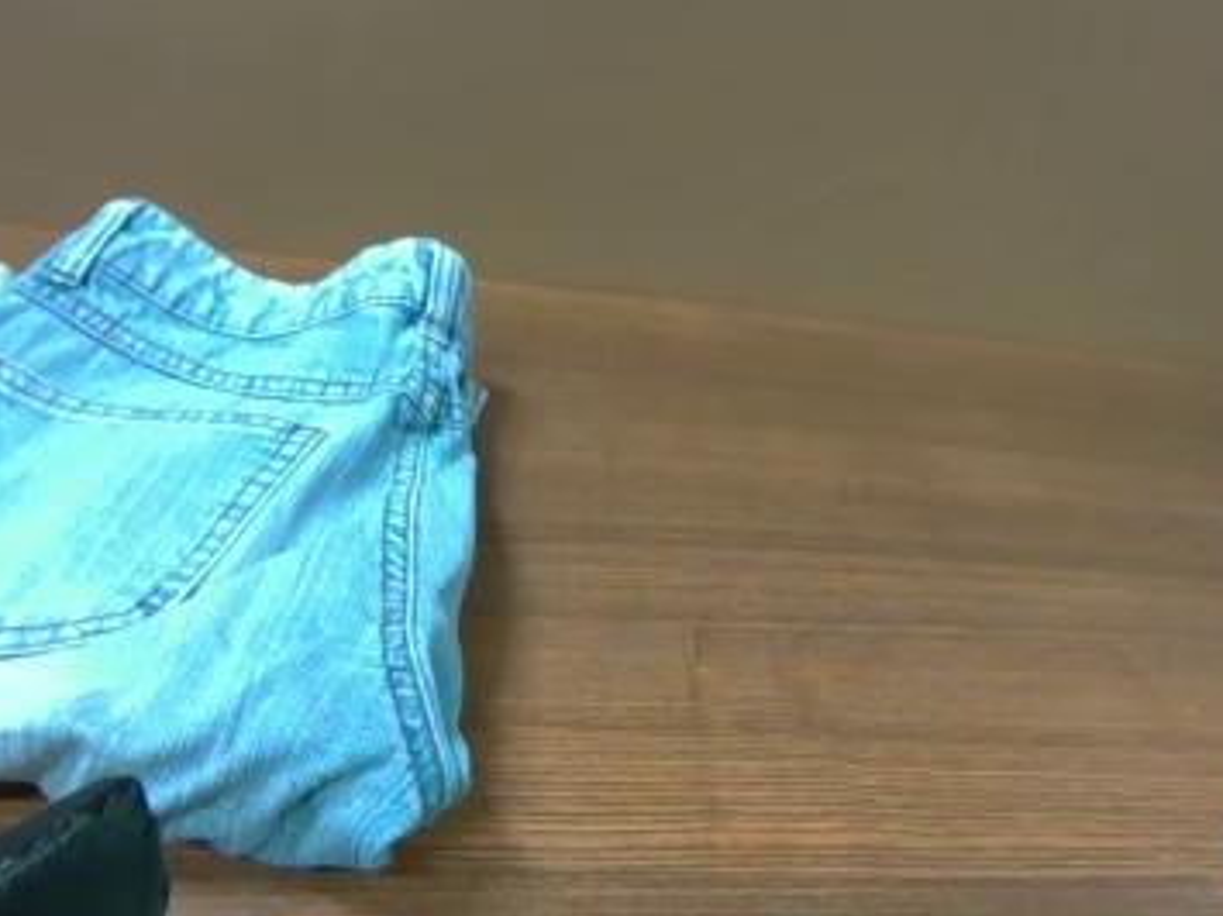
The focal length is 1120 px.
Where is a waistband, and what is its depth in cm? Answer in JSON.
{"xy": [132, 246], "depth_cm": 42.7}
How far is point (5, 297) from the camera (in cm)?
40.5
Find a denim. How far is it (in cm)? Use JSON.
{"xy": [77, 559], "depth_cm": 32.4}
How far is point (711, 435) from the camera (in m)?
0.50
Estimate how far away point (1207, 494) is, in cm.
54.1
